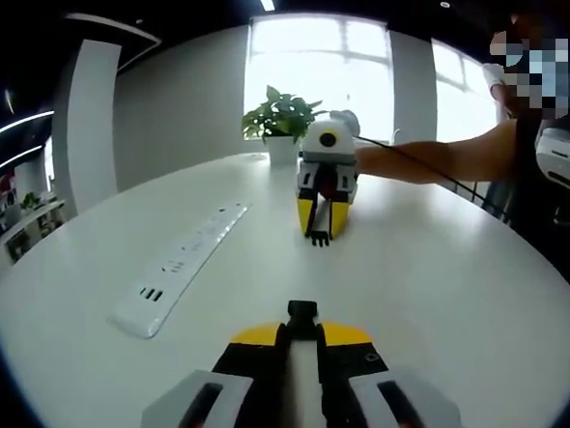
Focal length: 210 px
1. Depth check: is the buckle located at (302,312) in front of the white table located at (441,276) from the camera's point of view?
yes
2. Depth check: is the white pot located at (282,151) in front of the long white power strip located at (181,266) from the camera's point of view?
no
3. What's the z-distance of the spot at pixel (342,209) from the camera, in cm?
approximately 24.9 centimeters
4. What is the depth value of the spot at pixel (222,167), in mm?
approximately 897 millimeters
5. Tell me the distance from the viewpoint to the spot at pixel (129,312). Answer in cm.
approximately 12.0 centimeters
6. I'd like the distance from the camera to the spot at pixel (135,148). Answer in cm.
approximately 225.3 centimeters
